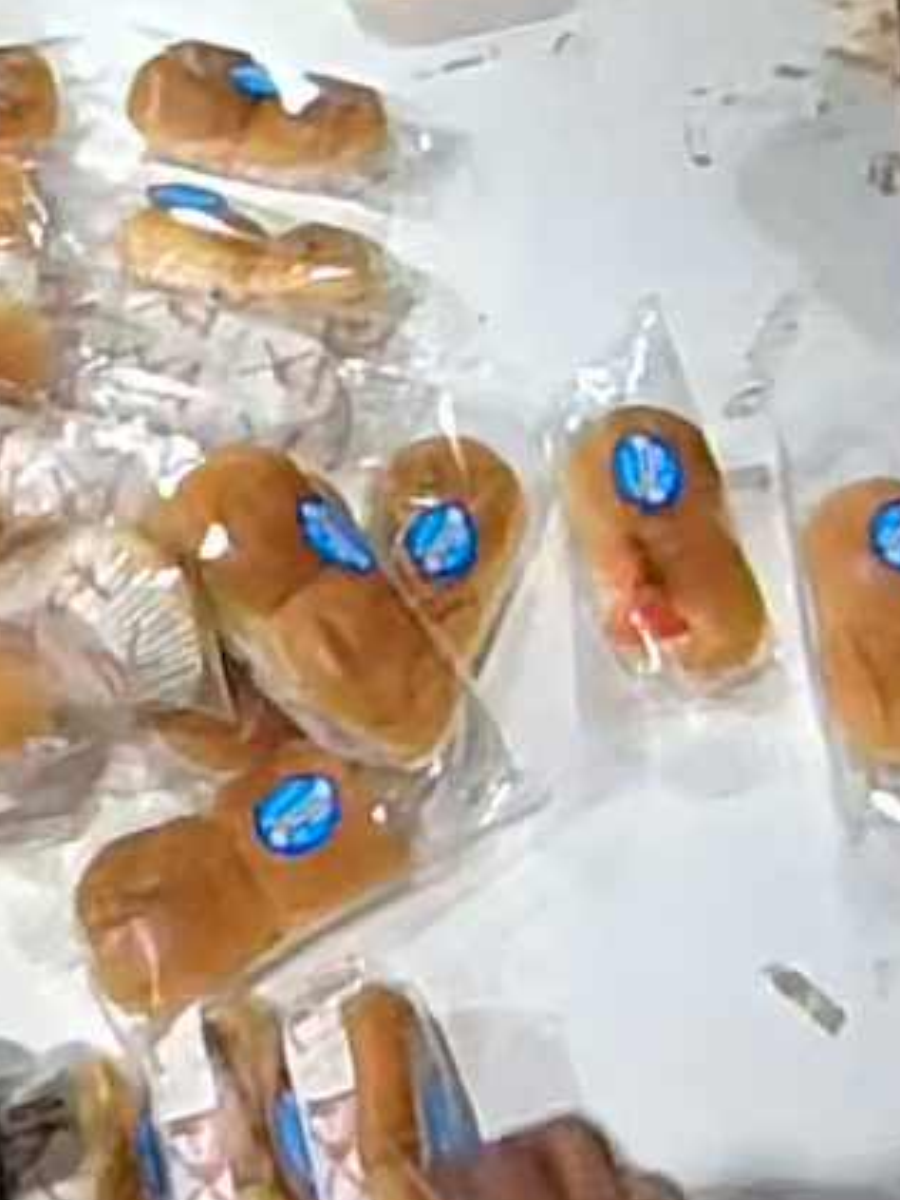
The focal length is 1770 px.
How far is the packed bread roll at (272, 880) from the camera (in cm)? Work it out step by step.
Edges: (92, 980), (425, 794)
Physical size ≈ 15.5 cm
Size in pixels = √((425 - 92)² + (980 - 794)²) = 381 px
Depth = focal length · physical size / size in pixels = 1770 · 15.5 / 381 = 72.0 cm
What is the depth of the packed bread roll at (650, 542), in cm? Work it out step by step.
Edges: (614, 408), (707, 682)
Physical size ≈ 13.2 cm
Size in pixels = √((707 - 614)² + (682 - 408)²) = 289 px
Depth = focal length · physical size / size in pixels = 1770 · 13.2 / 289 = 80.8 cm
